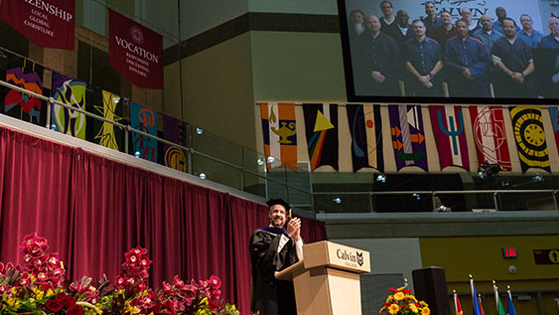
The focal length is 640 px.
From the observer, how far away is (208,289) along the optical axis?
2.81m

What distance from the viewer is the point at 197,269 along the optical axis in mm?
8586

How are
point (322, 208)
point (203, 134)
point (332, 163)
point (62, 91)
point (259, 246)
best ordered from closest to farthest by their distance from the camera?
point (259, 246)
point (62, 91)
point (203, 134)
point (322, 208)
point (332, 163)

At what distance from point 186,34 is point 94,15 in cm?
223

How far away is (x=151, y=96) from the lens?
50.9 feet

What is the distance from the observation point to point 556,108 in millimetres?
14857

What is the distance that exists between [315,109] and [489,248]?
4566 millimetres

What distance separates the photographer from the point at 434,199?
11990 millimetres

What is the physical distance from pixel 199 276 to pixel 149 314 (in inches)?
244

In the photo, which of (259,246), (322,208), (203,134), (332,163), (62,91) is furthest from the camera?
(332,163)

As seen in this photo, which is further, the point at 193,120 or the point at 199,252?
the point at 193,120

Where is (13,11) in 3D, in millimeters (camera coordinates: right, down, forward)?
(-4407, -2418, 10437)

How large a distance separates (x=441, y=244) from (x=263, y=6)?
6.70 m

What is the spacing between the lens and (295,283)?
410 centimetres

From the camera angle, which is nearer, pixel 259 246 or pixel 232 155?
pixel 259 246

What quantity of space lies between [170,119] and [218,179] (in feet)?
3.77

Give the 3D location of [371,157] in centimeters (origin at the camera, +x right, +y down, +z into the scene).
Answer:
(198, 0, 1383)

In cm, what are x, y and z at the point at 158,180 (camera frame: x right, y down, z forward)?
(-161, 30, 842)

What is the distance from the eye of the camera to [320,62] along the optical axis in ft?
48.1

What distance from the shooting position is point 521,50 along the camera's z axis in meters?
15.2

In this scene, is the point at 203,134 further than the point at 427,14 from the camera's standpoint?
No

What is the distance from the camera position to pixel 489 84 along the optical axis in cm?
1483

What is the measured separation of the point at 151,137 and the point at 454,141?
8014 mm
